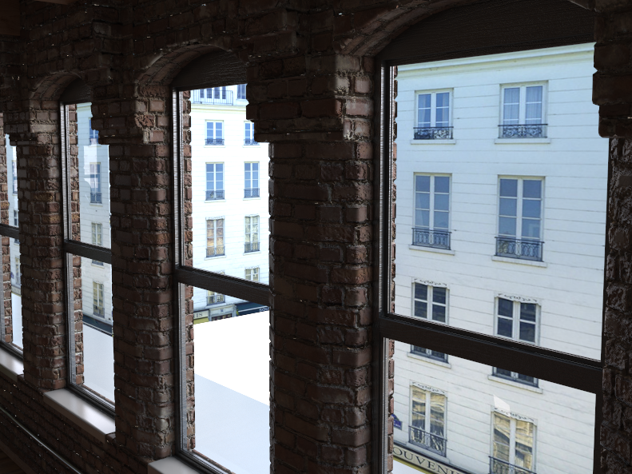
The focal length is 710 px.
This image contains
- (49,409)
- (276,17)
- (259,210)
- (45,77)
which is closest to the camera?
(276,17)

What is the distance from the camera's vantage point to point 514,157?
2240 millimetres

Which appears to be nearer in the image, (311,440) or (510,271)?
(510,271)

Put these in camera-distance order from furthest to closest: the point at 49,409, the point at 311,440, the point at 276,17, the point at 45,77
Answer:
the point at 49,409
the point at 45,77
the point at 311,440
the point at 276,17

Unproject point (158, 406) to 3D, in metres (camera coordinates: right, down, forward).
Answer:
(-0.85, 0.91, 3.83)

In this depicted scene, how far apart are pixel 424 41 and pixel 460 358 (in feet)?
3.58

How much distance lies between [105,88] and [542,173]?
243 cm

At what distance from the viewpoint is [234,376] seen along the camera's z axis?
11.3 feet

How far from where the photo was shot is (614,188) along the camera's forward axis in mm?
1883

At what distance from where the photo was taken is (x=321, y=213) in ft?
8.70

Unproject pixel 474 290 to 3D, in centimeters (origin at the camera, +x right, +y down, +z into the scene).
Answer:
(53, 18, 240)

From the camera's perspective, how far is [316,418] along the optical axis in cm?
276

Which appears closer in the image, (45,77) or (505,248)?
(505,248)

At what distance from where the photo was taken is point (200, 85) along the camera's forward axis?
3.51 metres

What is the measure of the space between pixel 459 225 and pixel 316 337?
0.71 meters

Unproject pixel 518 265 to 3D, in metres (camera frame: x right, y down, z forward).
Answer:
(0.64, 0.09, 2.26)

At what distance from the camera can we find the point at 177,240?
3754mm

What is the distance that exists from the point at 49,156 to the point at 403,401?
3.22 m

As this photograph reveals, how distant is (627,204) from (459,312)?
77 cm

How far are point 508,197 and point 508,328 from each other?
42 cm

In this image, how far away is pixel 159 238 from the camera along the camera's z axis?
372cm

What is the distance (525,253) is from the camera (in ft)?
7.36
